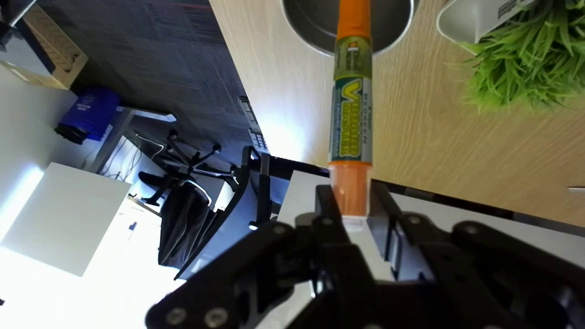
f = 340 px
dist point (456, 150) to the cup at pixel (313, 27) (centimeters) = 37.5
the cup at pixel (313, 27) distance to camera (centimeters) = 24.2
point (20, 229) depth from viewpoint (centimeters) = 216.7
